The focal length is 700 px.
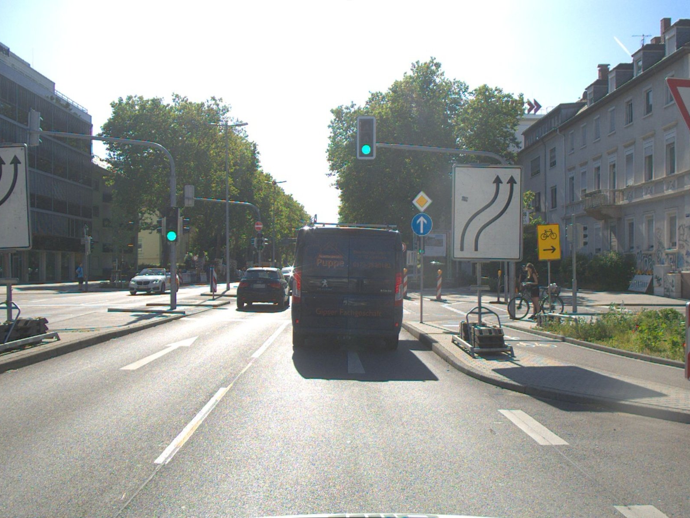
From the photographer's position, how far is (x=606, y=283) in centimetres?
4059

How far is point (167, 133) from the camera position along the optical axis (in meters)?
68.2

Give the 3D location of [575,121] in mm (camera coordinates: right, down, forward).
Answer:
(16319, -9318, 49346)

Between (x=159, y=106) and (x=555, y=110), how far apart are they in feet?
124

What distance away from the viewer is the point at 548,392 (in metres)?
8.28

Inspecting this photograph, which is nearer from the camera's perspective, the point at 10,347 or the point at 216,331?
the point at 10,347

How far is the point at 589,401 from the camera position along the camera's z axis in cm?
777

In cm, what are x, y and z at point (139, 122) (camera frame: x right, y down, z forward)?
(-1979, -1254, 6714)

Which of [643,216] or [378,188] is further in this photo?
[378,188]

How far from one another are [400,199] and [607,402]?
55.8 metres

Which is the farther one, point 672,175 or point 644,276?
point 644,276

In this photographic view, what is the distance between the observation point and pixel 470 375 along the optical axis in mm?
9696

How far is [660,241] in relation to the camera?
37323 millimetres

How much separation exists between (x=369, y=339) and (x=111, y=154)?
62646mm

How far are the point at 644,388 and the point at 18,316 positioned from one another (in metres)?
18.7

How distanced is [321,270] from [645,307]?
21563 mm

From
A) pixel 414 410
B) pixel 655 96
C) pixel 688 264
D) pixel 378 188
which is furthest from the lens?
pixel 378 188

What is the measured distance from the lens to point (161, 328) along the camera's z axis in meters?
16.4

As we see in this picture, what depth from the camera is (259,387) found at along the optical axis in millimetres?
8500

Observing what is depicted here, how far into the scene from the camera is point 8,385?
8590mm

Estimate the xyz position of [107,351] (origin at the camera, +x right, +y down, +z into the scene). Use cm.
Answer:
(-412, 152, 1208)

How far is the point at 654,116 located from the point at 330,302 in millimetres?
31803

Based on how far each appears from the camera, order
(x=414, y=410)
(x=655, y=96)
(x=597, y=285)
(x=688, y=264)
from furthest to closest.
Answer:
(x=597, y=285)
(x=655, y=96)
(x=688, y=264)
(x=414, y=410)
